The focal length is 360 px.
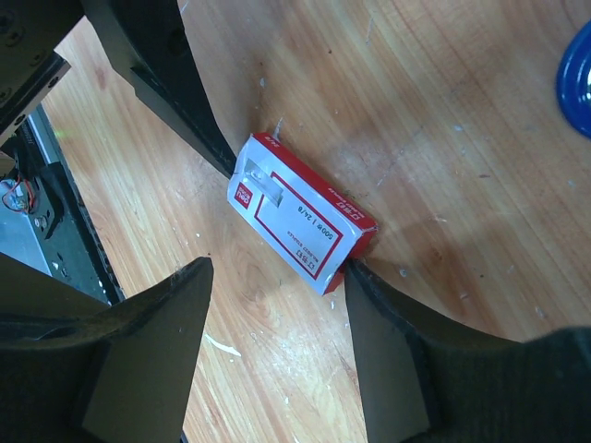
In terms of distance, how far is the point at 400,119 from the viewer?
128 mm

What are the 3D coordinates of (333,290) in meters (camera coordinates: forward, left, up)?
(0.163, -0.019, -0.032)

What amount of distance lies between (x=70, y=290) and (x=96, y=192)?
0.169 metres

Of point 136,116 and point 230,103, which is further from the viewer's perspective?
point 136,116

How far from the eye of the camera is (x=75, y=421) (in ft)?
0.198

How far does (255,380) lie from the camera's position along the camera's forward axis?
216 millimetres

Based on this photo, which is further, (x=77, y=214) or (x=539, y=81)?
(x=77, y=214)

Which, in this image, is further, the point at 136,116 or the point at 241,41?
the point at 136,116

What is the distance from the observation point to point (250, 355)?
0.701 feet

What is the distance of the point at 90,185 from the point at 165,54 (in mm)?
242

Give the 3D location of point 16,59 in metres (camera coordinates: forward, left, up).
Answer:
(0.097, 0.075, 0.044)

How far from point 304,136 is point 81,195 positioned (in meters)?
0.261

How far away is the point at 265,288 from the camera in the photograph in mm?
193

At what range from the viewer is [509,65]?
0.104 m

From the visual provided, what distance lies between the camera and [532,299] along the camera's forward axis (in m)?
0.113

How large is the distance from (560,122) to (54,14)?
0.143 meters

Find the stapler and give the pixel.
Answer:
(577, 78)

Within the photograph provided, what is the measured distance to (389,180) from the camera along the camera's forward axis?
0.135 m
